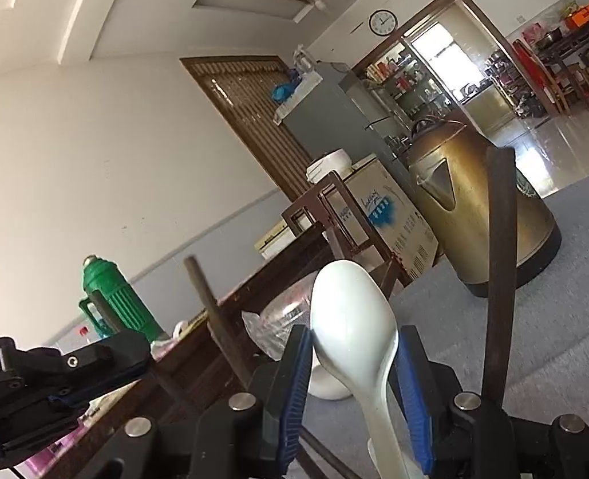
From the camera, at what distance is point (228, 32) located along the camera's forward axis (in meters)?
2.988

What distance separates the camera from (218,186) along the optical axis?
2279mm

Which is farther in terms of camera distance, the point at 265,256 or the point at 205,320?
the point at 265,256

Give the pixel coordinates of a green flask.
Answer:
(115, 302)

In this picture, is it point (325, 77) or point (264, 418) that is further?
point (325, 77)

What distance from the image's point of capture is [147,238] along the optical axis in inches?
69.16

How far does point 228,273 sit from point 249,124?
1441mm

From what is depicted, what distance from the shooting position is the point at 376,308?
0.401ft

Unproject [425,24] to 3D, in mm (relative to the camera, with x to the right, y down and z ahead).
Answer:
(1544, -2739, 3611)

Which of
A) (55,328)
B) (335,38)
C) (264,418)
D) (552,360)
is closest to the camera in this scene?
(264,418)

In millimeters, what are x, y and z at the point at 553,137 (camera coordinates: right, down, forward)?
(2425, -1003, 2577)

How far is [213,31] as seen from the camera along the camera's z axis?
280.7cm

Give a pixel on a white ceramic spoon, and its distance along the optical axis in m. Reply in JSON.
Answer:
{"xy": [352, 325], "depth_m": 0.119}

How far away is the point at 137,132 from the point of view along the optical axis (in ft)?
6.670

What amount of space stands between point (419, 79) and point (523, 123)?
1472 mm

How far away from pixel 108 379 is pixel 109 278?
0.851 meters

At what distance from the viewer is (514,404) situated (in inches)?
8.64

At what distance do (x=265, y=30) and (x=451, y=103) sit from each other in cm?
243.3

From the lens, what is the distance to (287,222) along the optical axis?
1.783 m
